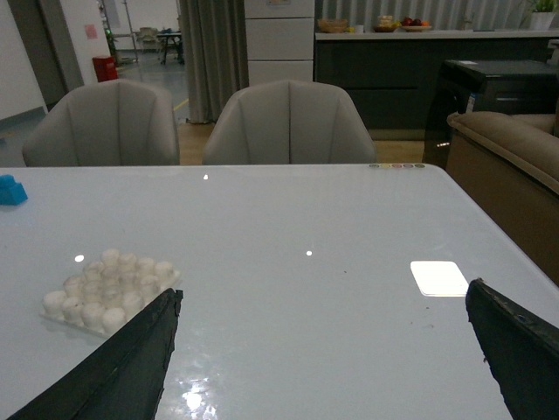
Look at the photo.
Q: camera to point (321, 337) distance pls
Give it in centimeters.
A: 41.5
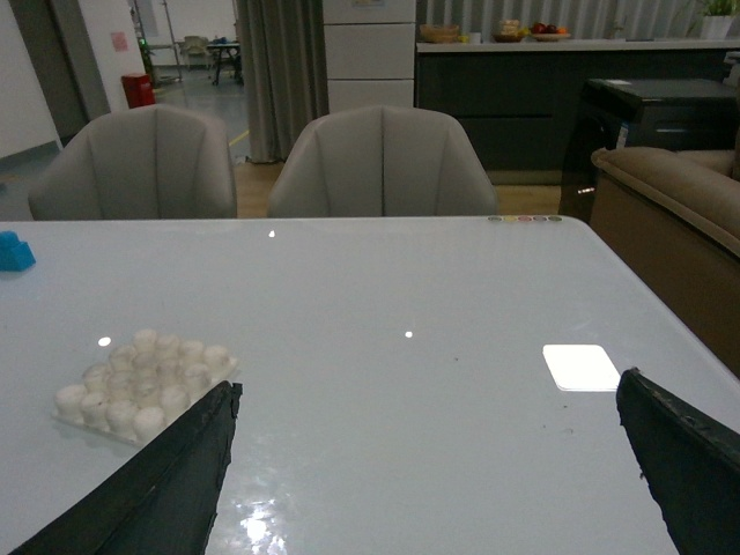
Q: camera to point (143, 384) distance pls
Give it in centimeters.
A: 44.1
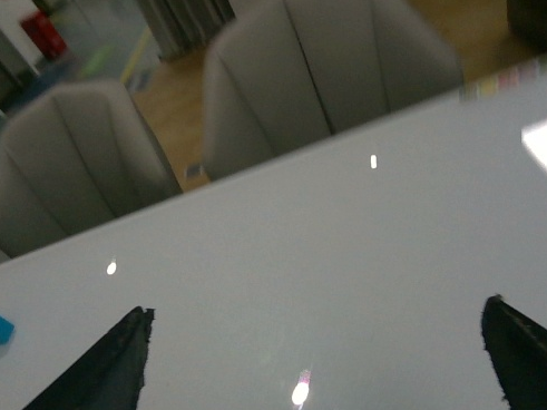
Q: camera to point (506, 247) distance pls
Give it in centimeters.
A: 46.5
